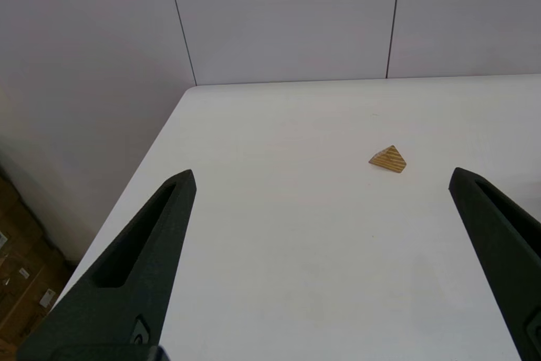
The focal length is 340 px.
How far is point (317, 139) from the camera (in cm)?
53.8
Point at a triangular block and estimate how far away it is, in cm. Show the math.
Pixel: (387, 158)
Edges: (378, 153), (405, 162)
Apparent size = sqrt((405 - 378)^2 + (162 - 153)^2) = 28 px
True size: about 4.1 cm
Distance from the camera = focal length * true size / apparent size = 340 * 4.1 / 28 = 49.8 cm
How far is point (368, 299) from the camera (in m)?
0.322
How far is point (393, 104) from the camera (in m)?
0.621
